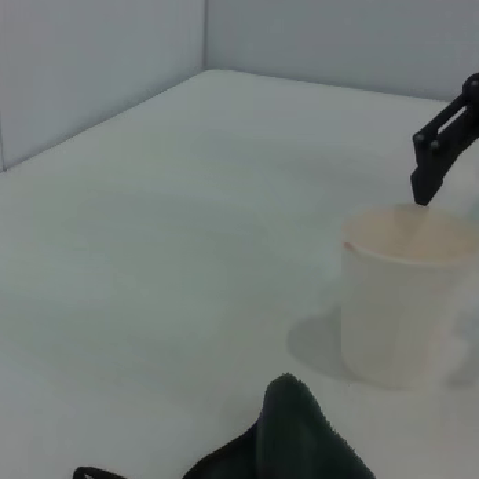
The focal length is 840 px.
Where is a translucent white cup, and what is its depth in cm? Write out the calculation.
Pixel: (406, 315)
Opposite edges: (405, 385), (415, 204)
Apparent size = √((415 - 405)² + (385 - 204)²) = 181 px
Physical size ≈ 9.8 cm
Distance from the camera = focal length × physical size / apparent size = 840 × 9.8 / 181 = 45.5 cm
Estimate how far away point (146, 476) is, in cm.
39.1
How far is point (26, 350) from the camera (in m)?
0.480
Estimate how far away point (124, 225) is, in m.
0.623
